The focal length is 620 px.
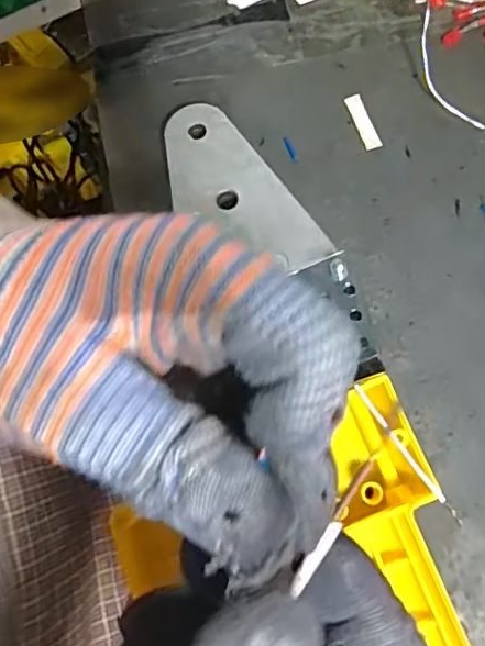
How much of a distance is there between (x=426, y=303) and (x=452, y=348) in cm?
2.2

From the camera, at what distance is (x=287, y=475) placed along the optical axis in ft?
0.44

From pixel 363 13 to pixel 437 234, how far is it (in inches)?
4.56

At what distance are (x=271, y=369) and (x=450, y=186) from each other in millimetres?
182

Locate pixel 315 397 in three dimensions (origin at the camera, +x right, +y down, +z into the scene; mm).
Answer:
(15, 15, 130)

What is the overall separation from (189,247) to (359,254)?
0.488ft

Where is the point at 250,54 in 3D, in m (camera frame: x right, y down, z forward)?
(0.004, -0.128, 0.282)

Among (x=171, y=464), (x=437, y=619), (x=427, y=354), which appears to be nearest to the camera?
(x=171, y=464)

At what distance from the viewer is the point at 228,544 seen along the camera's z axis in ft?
0.42

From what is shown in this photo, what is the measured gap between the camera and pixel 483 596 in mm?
254

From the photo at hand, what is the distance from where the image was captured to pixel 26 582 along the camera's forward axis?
0.31 meters

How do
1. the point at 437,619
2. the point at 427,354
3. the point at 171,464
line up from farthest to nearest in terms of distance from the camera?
the point at 427,354 → the point at 437,619 → the point at 171,464

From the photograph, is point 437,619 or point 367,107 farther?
point 367,107

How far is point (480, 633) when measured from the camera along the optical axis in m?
0.25

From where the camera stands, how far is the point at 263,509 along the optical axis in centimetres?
12.8

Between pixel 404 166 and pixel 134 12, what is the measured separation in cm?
15.0

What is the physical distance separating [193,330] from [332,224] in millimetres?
151

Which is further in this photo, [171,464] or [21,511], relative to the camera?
[21,511]

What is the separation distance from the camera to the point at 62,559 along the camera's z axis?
0.34 metres

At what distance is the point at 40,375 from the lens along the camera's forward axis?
133 millimetres

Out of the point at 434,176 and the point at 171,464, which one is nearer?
the point at 171,464

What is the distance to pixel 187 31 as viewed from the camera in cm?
28.7

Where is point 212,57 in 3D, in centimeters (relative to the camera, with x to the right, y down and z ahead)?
(-1.4, -12.6, 28.2)
